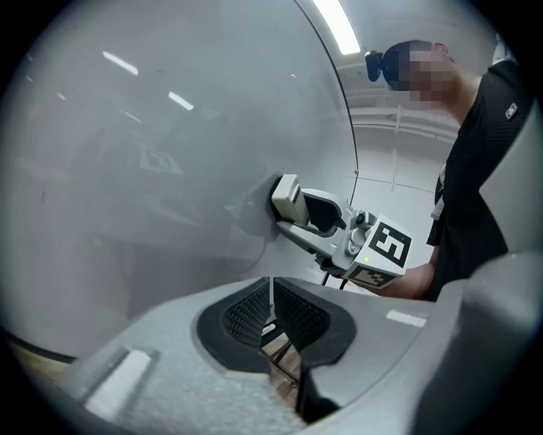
[request] Please report the distance between the lens and the point at (x=355, y=116). In meters, please.
[reply] 1.339 m
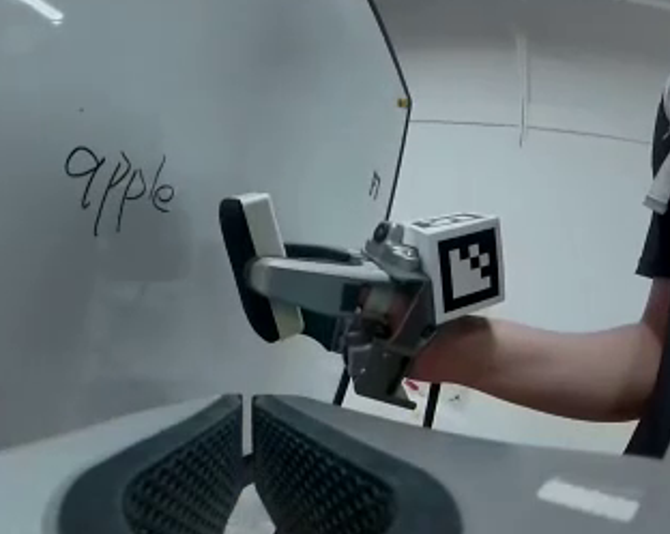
[request] Please report the distance between the lens and the point at (x=226, y=384). In meters, please.
[reply] 0.407 m
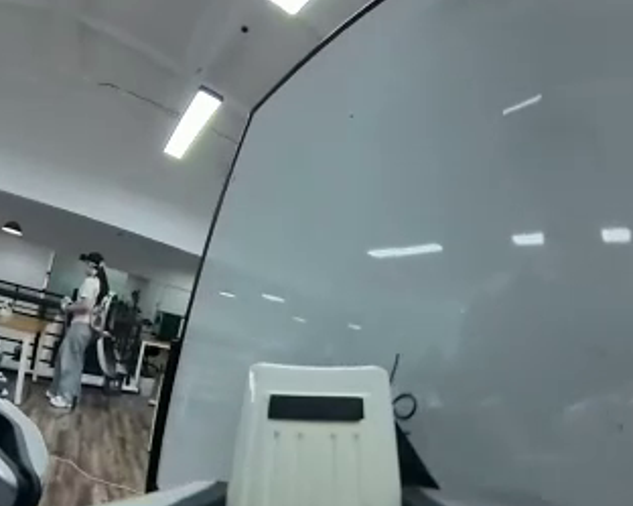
[request] Please report the distance between the lens and the point at (x=118, y=236). In meters, please.
[reply] 4.145 m
